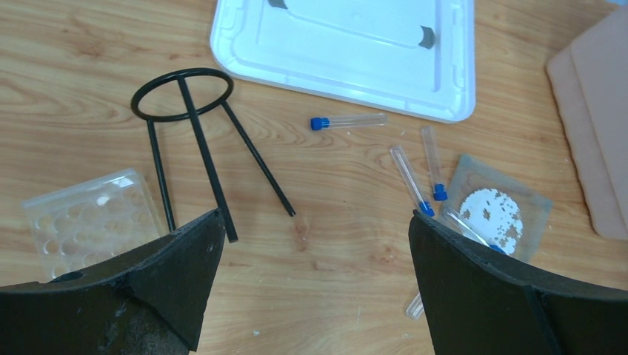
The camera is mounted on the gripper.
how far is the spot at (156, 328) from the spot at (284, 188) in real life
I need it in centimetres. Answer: 22.5 centimetres
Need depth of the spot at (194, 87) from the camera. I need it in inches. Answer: 12.0 inches
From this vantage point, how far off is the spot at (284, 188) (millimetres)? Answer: 309 millimetres
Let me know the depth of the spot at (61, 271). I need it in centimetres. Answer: 22.7 centimetres
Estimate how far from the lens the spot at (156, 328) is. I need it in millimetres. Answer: 87 millimetres
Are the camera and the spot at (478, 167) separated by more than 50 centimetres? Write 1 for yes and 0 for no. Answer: 0
